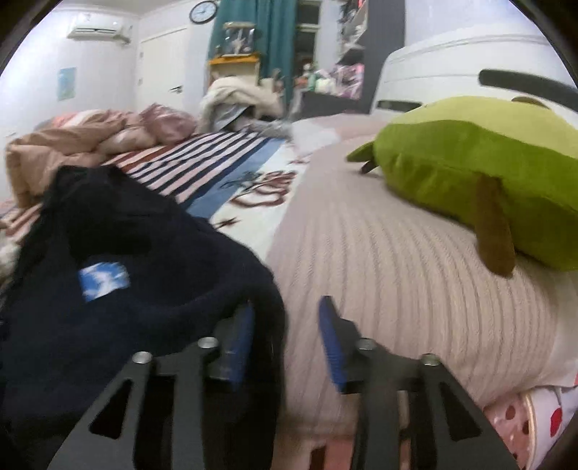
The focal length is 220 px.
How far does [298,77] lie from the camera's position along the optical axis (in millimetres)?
2172

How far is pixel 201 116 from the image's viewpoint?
1.410 meters

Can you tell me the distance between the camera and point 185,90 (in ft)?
7.448

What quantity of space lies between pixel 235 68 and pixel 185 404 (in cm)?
298.2

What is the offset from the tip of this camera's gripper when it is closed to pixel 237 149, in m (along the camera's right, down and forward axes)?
(-0.203, -0.450, 0.746)

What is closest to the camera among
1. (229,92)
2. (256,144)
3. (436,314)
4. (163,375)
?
(163,375)

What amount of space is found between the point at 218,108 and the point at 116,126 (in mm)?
895

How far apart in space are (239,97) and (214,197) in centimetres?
138.2

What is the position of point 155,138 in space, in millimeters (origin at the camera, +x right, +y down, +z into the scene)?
(-598, -501, 823)

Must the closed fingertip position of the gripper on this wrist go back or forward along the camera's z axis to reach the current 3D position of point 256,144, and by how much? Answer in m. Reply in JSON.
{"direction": "forward", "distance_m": 0.824}

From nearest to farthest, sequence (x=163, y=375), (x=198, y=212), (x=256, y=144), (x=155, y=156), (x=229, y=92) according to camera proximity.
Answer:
(x=163, y=375) < (x=198, y=212) < (x=155, y=156) < (x=256, y=144) < (x=229, y=92)

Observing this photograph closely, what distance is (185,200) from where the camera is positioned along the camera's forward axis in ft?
1.495

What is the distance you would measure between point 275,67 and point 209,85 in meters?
0.859

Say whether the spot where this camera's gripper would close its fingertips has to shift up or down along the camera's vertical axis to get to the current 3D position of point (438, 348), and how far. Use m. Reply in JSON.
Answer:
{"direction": "down", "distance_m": 0.025}

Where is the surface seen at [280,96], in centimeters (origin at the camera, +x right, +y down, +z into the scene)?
(-4.5, -174.9, 219.0)

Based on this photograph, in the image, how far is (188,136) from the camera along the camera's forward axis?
3.053 ft

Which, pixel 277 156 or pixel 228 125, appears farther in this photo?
pixel 228 125

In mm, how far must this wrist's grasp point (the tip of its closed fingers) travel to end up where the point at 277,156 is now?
744

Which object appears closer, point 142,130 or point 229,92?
point 142,130

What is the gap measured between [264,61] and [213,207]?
8.590 ft

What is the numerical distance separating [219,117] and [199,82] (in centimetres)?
153.0

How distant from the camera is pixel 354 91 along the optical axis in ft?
4.401

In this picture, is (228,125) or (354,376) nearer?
(354,376)

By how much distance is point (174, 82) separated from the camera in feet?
7.198

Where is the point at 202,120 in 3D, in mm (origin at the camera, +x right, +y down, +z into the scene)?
(-625, -951, 1420)

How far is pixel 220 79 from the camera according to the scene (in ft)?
4.704

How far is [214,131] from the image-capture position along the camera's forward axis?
1524 mm
